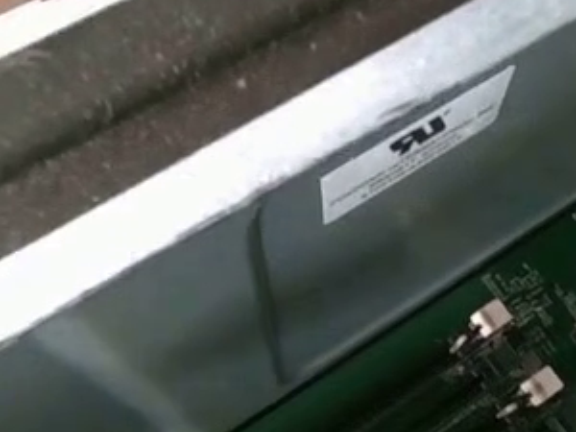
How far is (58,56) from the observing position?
5.6cm

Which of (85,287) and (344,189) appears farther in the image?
(344,189)

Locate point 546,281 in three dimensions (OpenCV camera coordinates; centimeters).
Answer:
(7.2, 1.8, 20.4)

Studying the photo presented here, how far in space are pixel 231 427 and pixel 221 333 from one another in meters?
0.08

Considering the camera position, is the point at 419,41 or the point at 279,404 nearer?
the point at 419,41

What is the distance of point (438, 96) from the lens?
0.06 meters

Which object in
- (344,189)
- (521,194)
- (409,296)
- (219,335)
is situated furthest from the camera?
(409,296)

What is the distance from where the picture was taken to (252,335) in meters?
0.13

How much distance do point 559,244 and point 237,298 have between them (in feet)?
0.42

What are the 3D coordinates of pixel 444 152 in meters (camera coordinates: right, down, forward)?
(0.023, -0.009, 0.110)

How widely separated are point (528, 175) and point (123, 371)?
89 mm

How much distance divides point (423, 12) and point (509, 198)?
0.357 ft

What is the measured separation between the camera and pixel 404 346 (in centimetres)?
19.7

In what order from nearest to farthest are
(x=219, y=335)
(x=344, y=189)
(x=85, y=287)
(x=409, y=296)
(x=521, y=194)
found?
(x=85, y=287), (x=344, y=189), (x=219, y=335), (x=521, y=194), (x=409, y=296)

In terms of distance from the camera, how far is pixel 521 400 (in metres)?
0.18

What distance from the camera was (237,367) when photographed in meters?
0.14

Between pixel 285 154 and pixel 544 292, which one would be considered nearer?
pixel 285 154

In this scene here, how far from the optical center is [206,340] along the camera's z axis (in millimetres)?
120

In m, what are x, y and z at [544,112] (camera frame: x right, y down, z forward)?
(0.042, -0.017, 0.121)

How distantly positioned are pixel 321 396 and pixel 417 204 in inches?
3.37

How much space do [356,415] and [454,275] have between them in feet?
0.15

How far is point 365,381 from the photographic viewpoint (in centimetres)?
19.5

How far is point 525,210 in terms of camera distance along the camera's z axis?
7.21 inches
